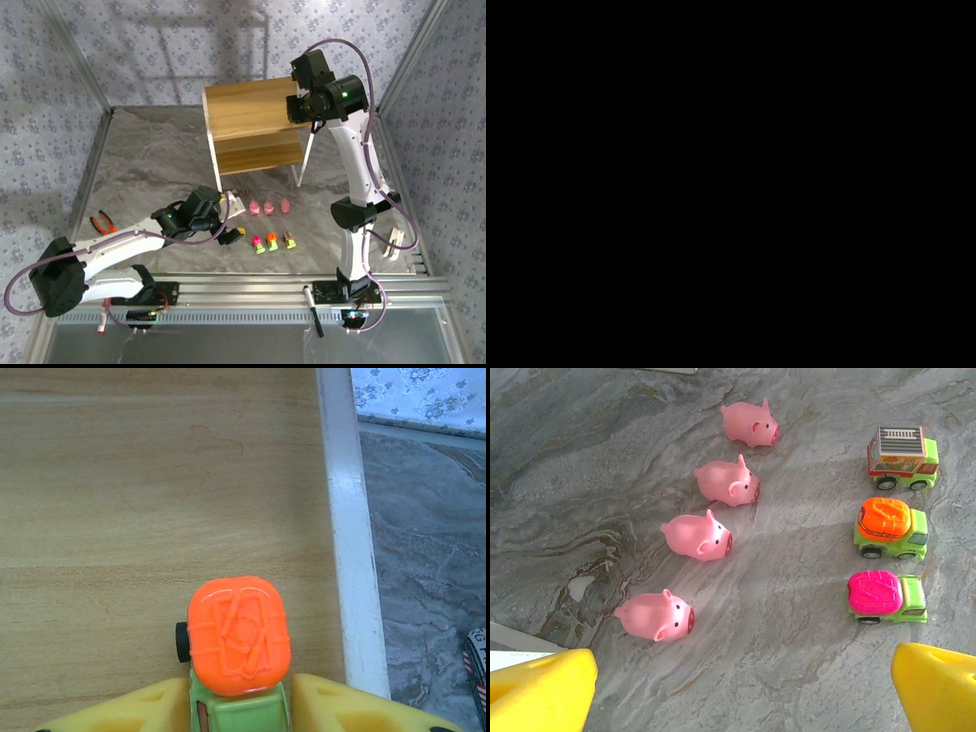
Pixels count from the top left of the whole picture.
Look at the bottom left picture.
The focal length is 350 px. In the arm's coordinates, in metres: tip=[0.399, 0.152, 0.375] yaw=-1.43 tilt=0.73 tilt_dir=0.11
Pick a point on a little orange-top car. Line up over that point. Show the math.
Little orange-top car: pixel (237, 636)
Spot straight below the gripper: (240, 692)
Gap right in the image ≈ -0.001 m
Gap up in the image ≈ 0.014 m
Image right, in the arm's axes = (cos(yaw), sin(yaw)) = (cos(-1.43), sin(-1.43)) = (0.140, -0.990)
Image up, in the arm's axes = (-sin(yaw), cos(yaw)) = (0.990, 0.140)
Move = gap right × image right + gap up × image up = -0.001 × (0.140, -0.990) + 0.014 × (0.990, 0.140) = (0.014, 0.003) m
New position = tip + move = (0.399, 0.152) + (0.014, 0.003) = (0.413, 0.155) m
Distance to move = √(0.014² + 0.003²) = 0.014 m
Lined up to begin with (within 0.02 m)? 0.014 < 0.02, so yes
